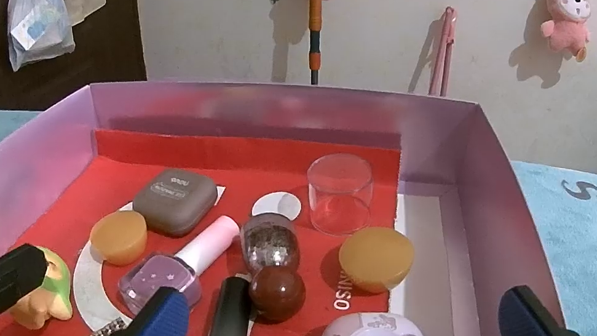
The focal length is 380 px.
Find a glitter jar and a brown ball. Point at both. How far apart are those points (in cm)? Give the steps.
Glitter jar: pixel (271, 244), depth ≈ 18.3 cm
Brown ball: pixel (277, 293), depth ≈ 16.3 cm
Gap in the image plane ≈ 2.0 cm
Depth gap = 18.3 - 16.3 = 2.0 cm
Distance = sqrt(gap in the image plane^2 + depth gap^2) = sqrt(2.0^2 + 2.0^2) = 2.8 cm
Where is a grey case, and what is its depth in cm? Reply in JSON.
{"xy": [174, 201], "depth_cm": 21.7}
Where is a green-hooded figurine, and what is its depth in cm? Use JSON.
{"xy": [43, 296], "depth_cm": 13.7}
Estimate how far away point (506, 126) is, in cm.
119.5
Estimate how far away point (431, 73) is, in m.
1.136
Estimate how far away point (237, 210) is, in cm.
24.1
